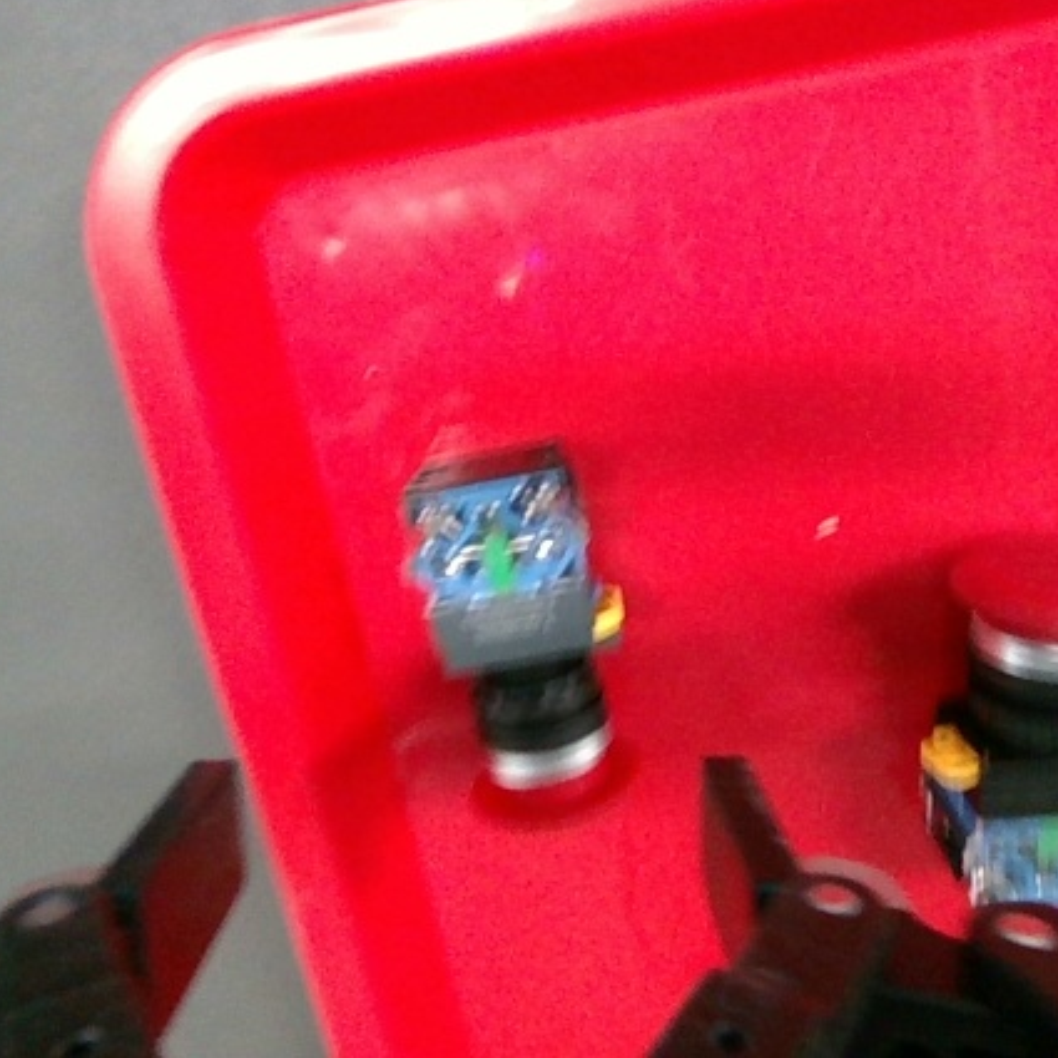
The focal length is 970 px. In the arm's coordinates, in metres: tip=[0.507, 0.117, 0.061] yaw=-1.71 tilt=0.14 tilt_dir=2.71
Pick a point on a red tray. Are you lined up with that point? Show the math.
Red tray: at (225, 165)
Where the gripper would land: (491, 726)
Offset right in the image: about -0.050 m
Offset up in the image: about 0.115 m
Image right, in the arm's axes = (cos(yaw), sin(yaw)) = (cos(-1.71), sin(-1.71)) = (-0.139, -0.990)
Image up, in the arm's axes = (-sin(yaw), cos(yaw)) = (0.990, -0.139)
Move = offset right * image right + offset up * image up = -0.050 * (-0.139, -0.990) + 0.115 * (0.990, -0.139) = (0.121, 0.034) m
New position = tip + move = (0.507, 0.117) + (0.121, 0.034) = (0.628, 0.151) m
Distance to move = sqrt(0.121^2 + 0.034^2) = 0.126 m
Lined up (within 0.02 m)? 0.126 >= 0.02, so no
